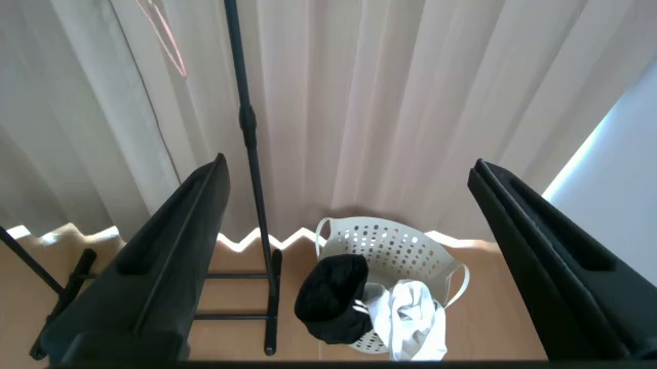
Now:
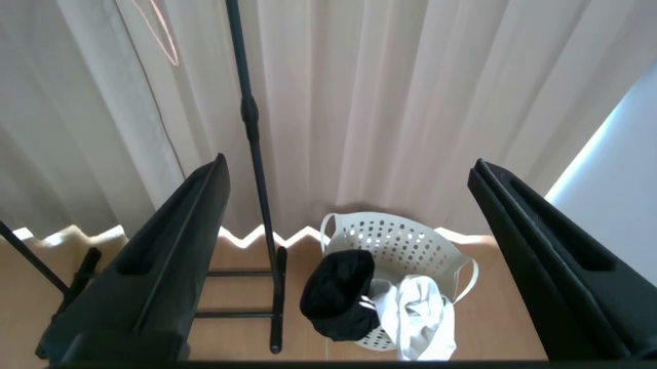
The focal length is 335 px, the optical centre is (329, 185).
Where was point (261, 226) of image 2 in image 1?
[256, 229]
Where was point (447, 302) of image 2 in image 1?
[438, 307]
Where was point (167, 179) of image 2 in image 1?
[164, 182]
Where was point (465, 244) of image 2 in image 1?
[458, 248]
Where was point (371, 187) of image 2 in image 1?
[365, 189]
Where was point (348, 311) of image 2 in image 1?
[342, 314]
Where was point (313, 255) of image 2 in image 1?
[308, 258]
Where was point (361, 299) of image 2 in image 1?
[355, 303]
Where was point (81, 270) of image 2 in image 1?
[77, 270]
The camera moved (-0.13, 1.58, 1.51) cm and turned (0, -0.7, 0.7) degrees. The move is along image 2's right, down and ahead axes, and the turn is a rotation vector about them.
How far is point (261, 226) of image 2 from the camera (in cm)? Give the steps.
Same point in image 1: (256, 229)
Lens distortion: small
With the camera's turn undone = (256, 229) rotated by (0, 0.7, -0.7) degrees = (261, 230)
Disparity in y = 230 - 226 = 4 px, too small to triangulate
Depth ≈ 145.8 cm
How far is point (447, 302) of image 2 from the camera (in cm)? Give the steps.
Same point in image 1: (438, 307)
Lens distortion: small
With the camera's turn undone = (438, 307) rotated by (0, 0.7, -0.7) degrees = (444, 306)
Disparity in y = 306 - 302 = 4 px, too small to triangulate
Depth ≈ 87.4 cm
